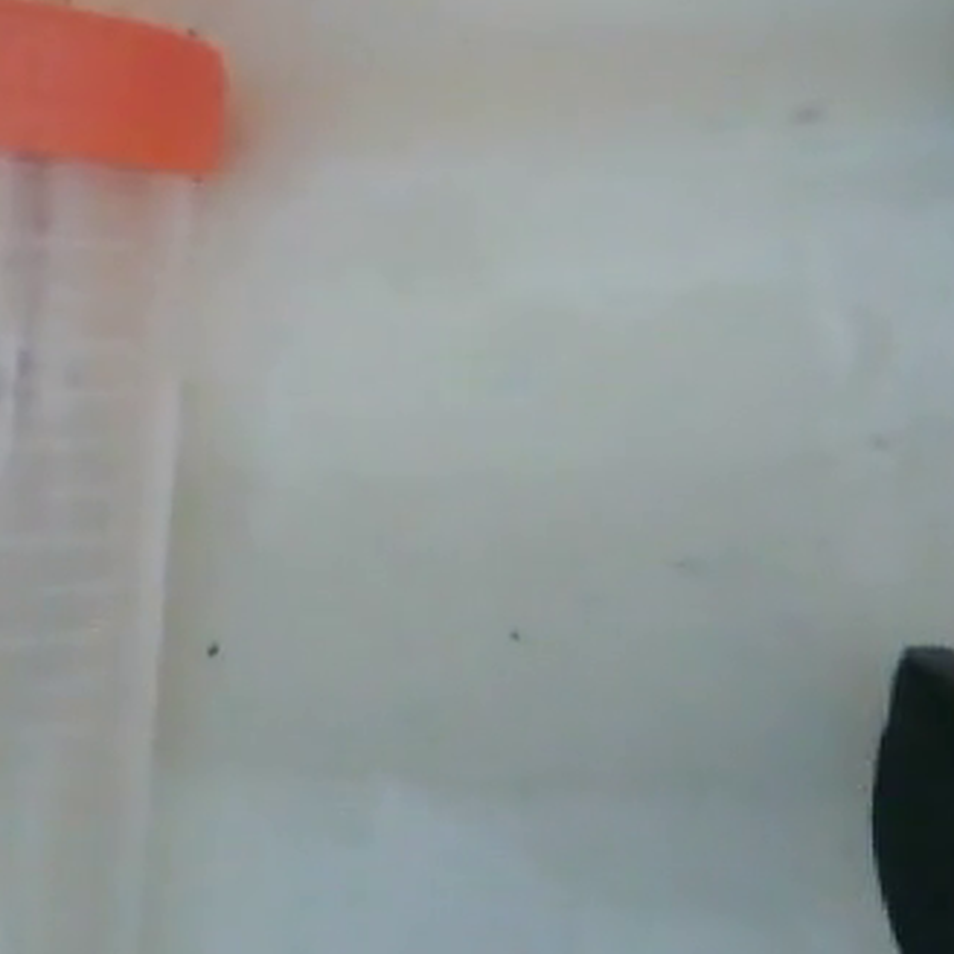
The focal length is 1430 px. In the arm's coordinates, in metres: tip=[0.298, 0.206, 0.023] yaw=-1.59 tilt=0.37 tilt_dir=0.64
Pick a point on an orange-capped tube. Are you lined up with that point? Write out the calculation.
Orange-capped tube: at (30, 565)
Spot straight below the gripper: (427, 699)
Offset right in the picture ≈ -0.041 m
Offset up in the picture ≈ 0.011 m
Picture right, in the arm's axes = (cos(yaw), sin(yaw)) = (cos(-1.59), sin(-1.59)) = (-0.019, -1.000)
Picture up, in the arm's axes = (-sin(yaw), cos(yaw)) = (1.000, -0.019)
Move = offset right · picture right + offset up · picture up = -0.041 · (-0.019, -1.000) + 0.011 · (1.000, -0.019) = (0.012, 0.041) m
New position = tip + move = (0.298, 0.206) + (0.012, 0.041) = (0.310, 0.247) m
Length of the move = √(0.012² + 0.041²) = 0.043 m
Lined up (within 0.02 m)? 0.043 ≥ 0.02, so no
